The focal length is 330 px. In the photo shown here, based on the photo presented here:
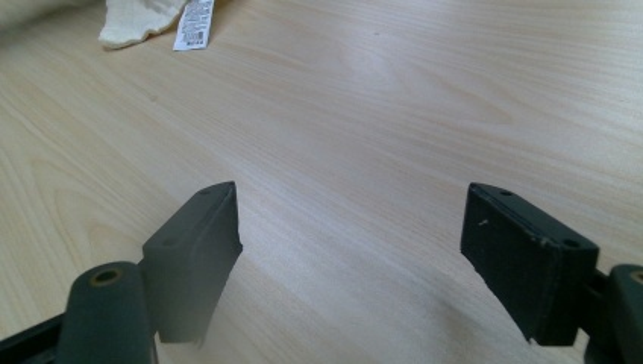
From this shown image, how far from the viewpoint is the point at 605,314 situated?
6.2 cm

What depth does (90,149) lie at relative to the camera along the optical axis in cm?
20.5

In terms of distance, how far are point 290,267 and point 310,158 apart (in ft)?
0.194

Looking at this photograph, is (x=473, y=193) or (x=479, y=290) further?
(x=479, y=290)

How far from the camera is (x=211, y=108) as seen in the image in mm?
209

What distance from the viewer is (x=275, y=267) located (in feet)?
0.457

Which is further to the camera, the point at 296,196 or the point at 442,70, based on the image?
the point at 442,70

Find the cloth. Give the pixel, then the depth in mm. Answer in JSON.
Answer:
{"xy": [137, 23], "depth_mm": 302}

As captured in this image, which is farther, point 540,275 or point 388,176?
point 388,176

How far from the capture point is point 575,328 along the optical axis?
6.9 cm

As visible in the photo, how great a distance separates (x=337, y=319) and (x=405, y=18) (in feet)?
0.686

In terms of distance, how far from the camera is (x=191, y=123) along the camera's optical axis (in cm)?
20.4

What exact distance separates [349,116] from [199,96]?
0.105 metres

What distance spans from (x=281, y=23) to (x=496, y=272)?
242 mm

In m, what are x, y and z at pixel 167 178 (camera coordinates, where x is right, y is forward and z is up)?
(-0.084, 0.180, 0.003)

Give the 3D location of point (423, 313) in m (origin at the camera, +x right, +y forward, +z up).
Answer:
(0.038, 0.120, -0.048)

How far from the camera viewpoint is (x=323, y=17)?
253mm

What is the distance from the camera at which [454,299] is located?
0.121 m
